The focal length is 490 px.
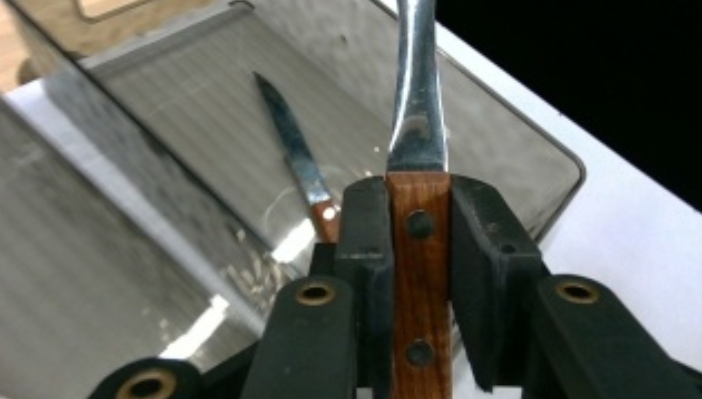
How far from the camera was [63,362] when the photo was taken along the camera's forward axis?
0.218 meters

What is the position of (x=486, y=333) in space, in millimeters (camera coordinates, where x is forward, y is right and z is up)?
(74, 21, -21)

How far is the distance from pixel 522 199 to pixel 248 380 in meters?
0.256

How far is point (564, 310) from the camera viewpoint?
0.206 feet

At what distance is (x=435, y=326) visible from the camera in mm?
91

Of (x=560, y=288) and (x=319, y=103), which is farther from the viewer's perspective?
(x=319, y=103)

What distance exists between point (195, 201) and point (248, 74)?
0.470 feet

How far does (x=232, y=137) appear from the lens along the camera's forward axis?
0.978ft

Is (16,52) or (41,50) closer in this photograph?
(41,50)

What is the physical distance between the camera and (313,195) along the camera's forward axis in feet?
0.933

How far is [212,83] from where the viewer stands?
1.034 feet

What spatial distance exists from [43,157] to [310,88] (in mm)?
161

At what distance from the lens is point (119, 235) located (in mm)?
250

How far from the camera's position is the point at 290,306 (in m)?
0.067

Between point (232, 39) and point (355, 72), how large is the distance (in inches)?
3.60

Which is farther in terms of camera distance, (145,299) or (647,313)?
(647,313)

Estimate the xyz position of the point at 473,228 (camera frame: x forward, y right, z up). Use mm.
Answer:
(80, 21, -5)

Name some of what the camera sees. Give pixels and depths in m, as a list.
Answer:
- fork [420, 83]: 0.090 m
- wood-handled knife [295, 154]: 0.296 m
